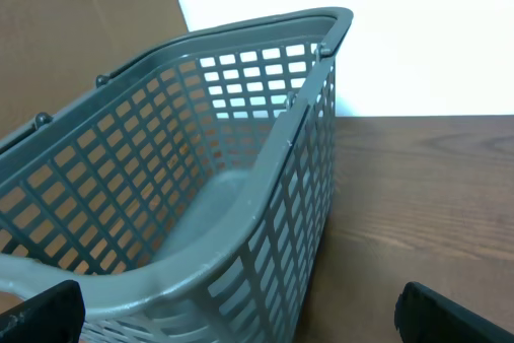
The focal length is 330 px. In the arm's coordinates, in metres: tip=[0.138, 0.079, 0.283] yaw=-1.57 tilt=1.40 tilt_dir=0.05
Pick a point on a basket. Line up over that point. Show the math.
Basket: pixel (165, 204)
Going straight down, the gripper lands: below the picture
Offset right in the picture: about -0.166 m
Offset up in the picture: about 0.328 m
Picture right, in the arm's axes = (cos(yaw), sin(yaw)) = (cos(-1.57), sin(-1.57)) = (0.001, -1.000)
Picture up, in the arm's axes = (-sin(yaw), cos(yaw)) = (1.000, 0.001)
Move = offset right * picture right + offset up * picture up = -0.166 * (0.001, -1.000) + 0.328 * (1.000, 0.001) = (0.328, 0.166) m
Goal = tip + move = (0.138, 0.079) + (0.328, 0.166) = (0.466, 0.245) m
Distance to move = sqrt(0.328^2 + 0.166^2) = 0.368 m
Lined up before moving (within 0.02 m)? 0.368 >= 0.02, so no
